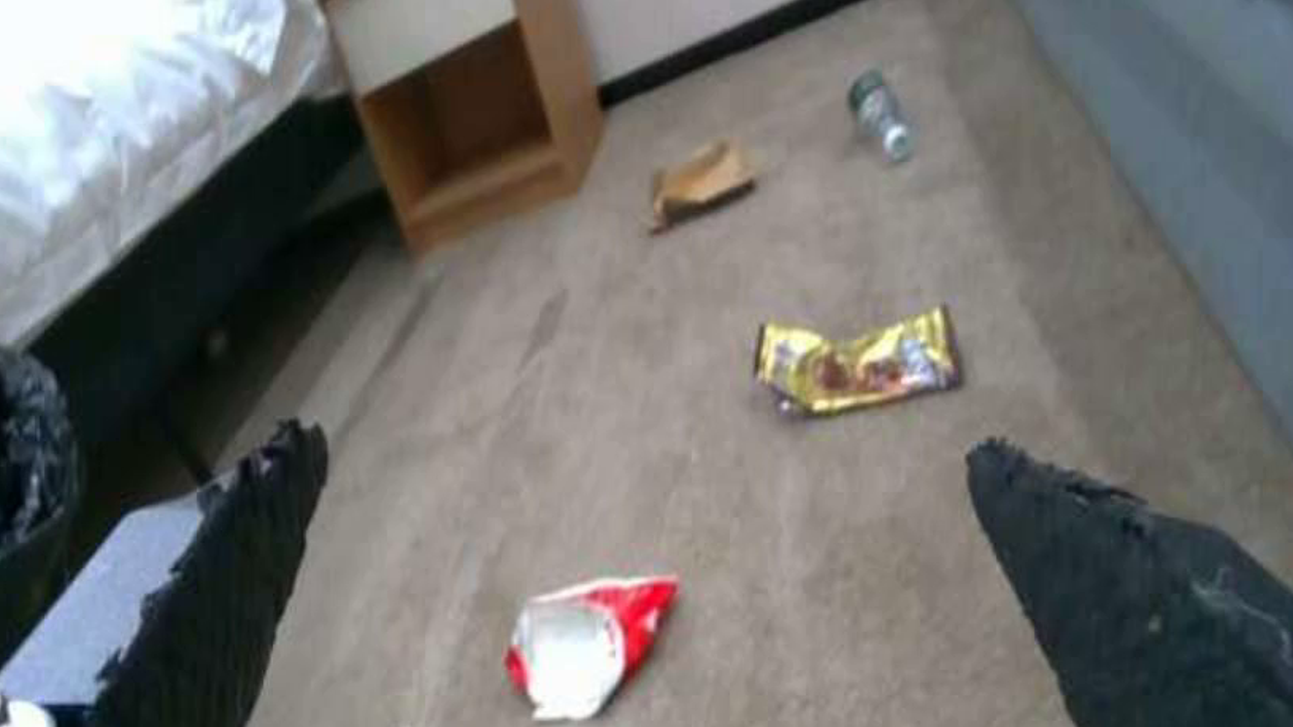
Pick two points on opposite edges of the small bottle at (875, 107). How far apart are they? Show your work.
Physical span: about 13.9 cm
Opposite edges: (860, 77), (902, 160)
Apparent span = sqrt((902 - 860)^2 + (160 - 77)^2) = 93 px
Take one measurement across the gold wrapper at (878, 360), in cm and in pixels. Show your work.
Physical span: about 19.2 cm
Opposite edges: (756, 373), (953, 353)
Apparent span = sqrt((953 - 756)^2 + (373 - 353)^2) = 198 px
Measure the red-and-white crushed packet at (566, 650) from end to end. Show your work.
Physical span: about 13.3 cm
Opposite edges: (506, 654), (650, 646)
Apparent span = sqrt((650 - 506)^2 + (654 - 646)^2) = 144 px
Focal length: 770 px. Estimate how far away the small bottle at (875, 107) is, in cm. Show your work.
Depth = focal length * physical span / apparent span = 770 * 13.9 / 93 = 115.1 cm
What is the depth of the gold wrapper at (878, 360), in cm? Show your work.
Depth = focal length * physical span / apparent span = 770 * 19.2 / 198 = 74.7 cm
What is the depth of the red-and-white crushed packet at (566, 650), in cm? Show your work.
Depth = focal length * physical span / apparent span = 770 * 13.3 / 144 = 71.1 cm
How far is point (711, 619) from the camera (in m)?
0.681
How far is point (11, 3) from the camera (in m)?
1.074
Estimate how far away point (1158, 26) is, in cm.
63.9
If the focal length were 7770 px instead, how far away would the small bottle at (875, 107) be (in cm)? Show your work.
Depth = focal length * physical span / apparent span = 7770 * 13.9 / 93 = 1161.3 cm
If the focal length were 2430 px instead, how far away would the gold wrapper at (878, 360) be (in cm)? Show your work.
Depth = focal length * physical span / apparent span = 2430 * 19.2 / 198 = 235.6 cm
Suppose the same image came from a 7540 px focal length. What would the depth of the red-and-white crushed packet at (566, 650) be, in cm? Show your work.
Depth = focal length * physical span / apparent span = 7540 * 13.3 / 144 = 696.4 cm
